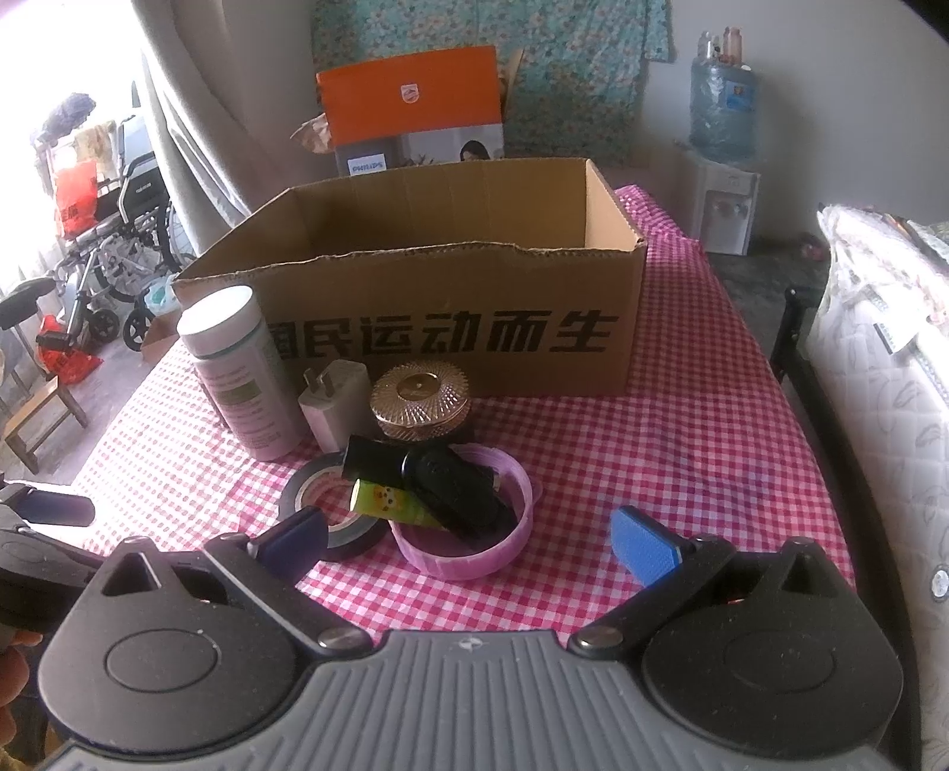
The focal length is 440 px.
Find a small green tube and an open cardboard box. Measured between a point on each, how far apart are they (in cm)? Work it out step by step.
Small green tube: at (385, 502), depth ≈ 19.3 cm
Open cardboard box: at (445, 333), depth ≈ 25.6 cm
Offset in the image plane ≈ 8.8 cm
Depth offset = 25.6 - 19.3 = 6.3 cm
Distance = √(offset in the image plane² + depth offset²) = √(8.8² + 6.3²) = 10.8 cm
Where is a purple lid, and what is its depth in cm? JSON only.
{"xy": [474, 552], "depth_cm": 20.0}
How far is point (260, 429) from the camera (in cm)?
25.0
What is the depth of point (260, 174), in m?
1.109
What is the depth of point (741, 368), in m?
0.288
